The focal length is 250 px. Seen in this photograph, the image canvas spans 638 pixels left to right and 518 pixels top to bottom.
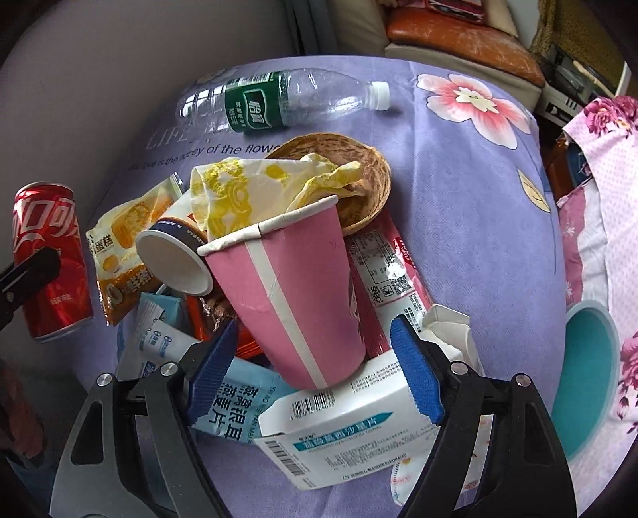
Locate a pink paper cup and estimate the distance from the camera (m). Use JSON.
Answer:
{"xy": [295, 291], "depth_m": 0.092}

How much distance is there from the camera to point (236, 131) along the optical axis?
22.6 centimetres

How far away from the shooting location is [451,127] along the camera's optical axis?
198mm

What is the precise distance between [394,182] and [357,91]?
0.351 feet

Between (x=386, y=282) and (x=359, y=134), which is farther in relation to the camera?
(x=359, y=134)

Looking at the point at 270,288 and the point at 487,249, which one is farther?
the point at 487,249

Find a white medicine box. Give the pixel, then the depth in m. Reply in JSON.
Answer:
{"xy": [351, 430], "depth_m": 0.101}

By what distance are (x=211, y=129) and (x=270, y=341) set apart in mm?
258

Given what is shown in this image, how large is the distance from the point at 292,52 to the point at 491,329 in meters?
1.116

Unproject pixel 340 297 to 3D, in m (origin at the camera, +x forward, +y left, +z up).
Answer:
(0.103, -0.011, -0.017)

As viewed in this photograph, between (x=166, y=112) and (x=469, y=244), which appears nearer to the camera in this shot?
(x=469, y=244)

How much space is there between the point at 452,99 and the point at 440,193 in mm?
152

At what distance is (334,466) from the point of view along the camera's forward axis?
0.345 feet

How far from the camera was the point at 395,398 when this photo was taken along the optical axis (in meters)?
0.097

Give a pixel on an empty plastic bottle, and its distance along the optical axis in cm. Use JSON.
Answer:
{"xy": [279, 100], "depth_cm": 19.4}

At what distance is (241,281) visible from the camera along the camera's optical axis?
0.093 metres

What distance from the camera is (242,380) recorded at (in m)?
0.123

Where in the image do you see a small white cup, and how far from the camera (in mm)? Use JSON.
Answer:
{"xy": [176, 263], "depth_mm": 135}

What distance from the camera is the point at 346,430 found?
0.101 meters

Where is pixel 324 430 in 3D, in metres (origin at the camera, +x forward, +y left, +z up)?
(0.101, -0.005, -0.087)

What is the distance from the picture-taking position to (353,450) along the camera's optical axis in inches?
4.06

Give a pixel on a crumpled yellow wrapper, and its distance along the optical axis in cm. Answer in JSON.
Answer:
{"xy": [247, 187], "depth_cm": 10.3}

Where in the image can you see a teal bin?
[586,367]
